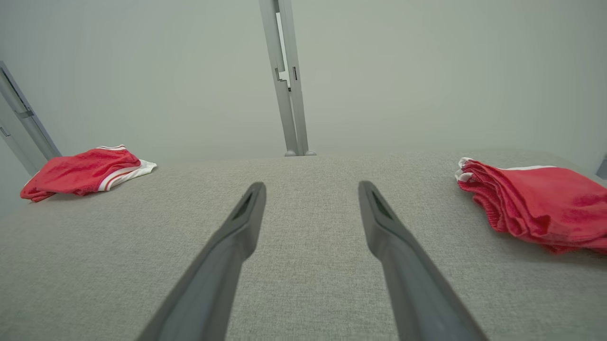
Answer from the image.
Prompt: Which of the two, the point at [95, 275] or the point at [470, 134], is further from the camera?
Response: The point at [470, 134]

Prompt: Figure out whether the point at [461, 250] or the point at [291, 117] is nearer the camera.
Response: The point at [461, 250]

Prompt: Give me the range from the camera to the point at [382, 13].
Response: 566 millimeters

Prompt: Depth of the point at [509, 28] from the viewer?
Response: 542 millimeters

Prompt: Checking: how far is the point at [275, 125] from my camera right now?
Response: 762 millimeters

